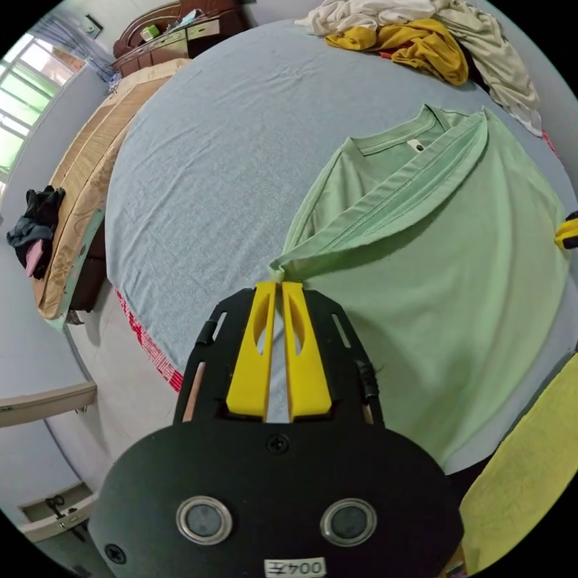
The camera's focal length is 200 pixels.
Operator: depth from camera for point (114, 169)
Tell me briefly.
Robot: The depth is 319 mm.
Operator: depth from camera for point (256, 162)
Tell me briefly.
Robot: The depth is 252 mm.
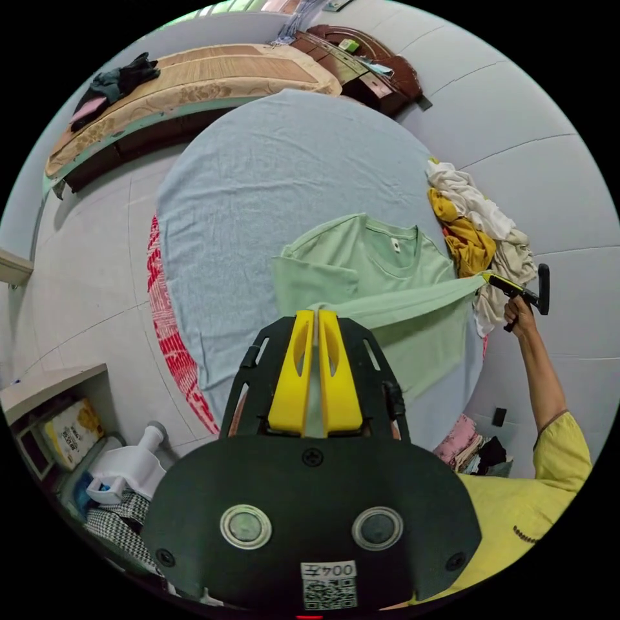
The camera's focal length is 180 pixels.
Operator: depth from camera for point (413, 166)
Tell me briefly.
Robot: The depth is 467 mm.
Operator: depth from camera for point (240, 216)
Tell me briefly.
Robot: The depth is 251 mm.
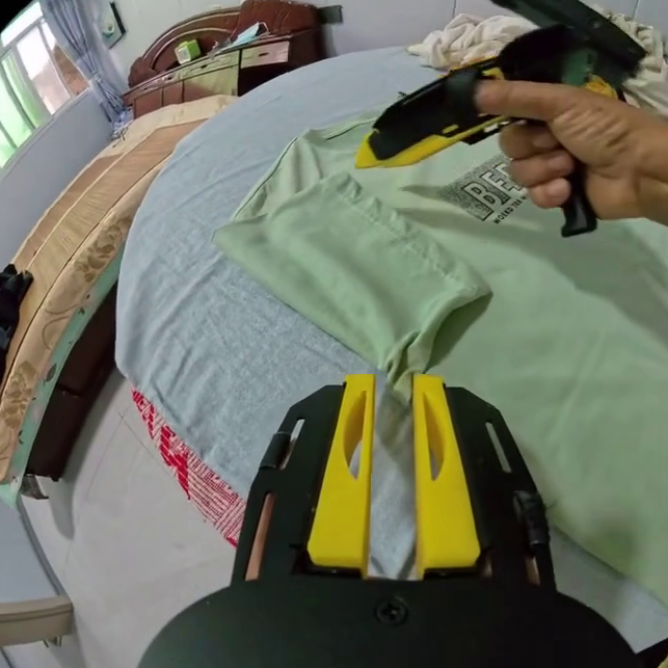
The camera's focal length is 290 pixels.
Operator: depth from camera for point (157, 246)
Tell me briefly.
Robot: The depth is 341 mm.
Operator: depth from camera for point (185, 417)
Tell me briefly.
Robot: The depth is 221 mm.
